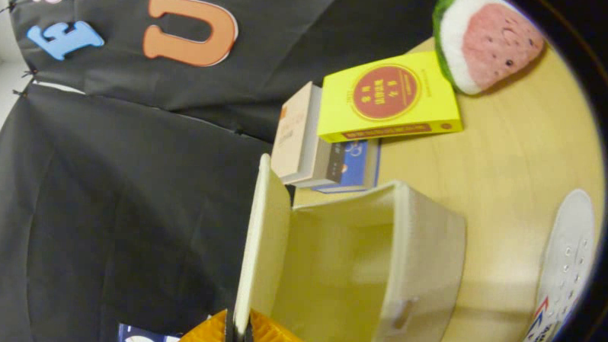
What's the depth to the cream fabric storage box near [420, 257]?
Maybe 188 millimeters.
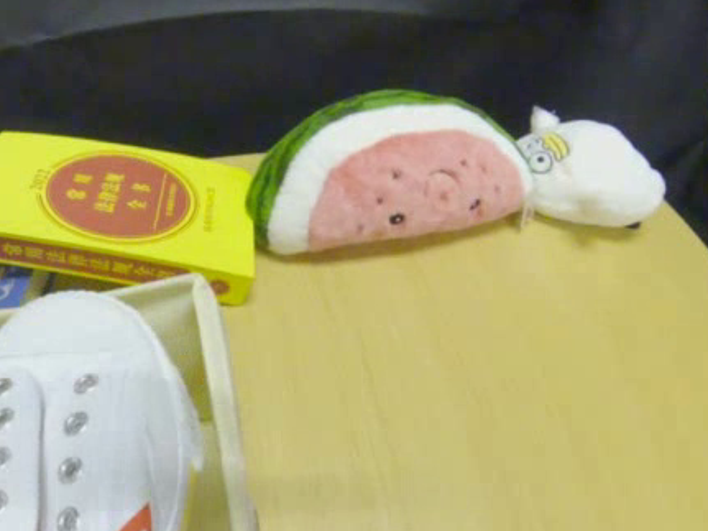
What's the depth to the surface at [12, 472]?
Maybe 111 millimeters.
